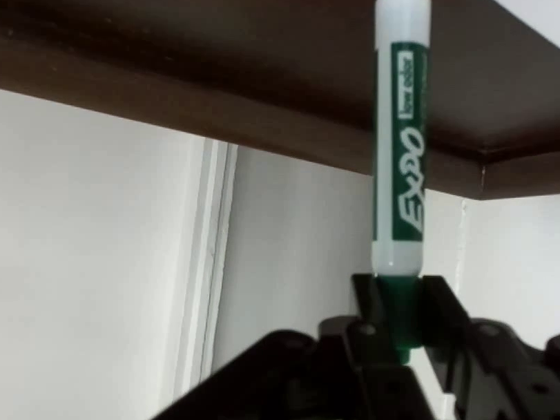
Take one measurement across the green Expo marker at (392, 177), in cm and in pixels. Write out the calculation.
Real size ≈ 1.5 cm
Endpoints: (374, 177), (423, 178)
Size in the image = √((423 − 374)² + (178 − 177)²) = 49 px
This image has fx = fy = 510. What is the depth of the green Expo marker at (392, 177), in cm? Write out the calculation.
Depth = focal length × real size ÷ size in the image = 510 × 1.5 ÷ 49 = 15.6 cm
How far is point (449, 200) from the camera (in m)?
0.501
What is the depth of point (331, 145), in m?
0.331
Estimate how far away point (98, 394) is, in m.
1.167
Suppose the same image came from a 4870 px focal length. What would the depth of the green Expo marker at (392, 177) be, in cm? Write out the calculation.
Depth = focal length × real size ÷ size in the image = 4870 × 1.5 ÷ 49 = 149.1 cm
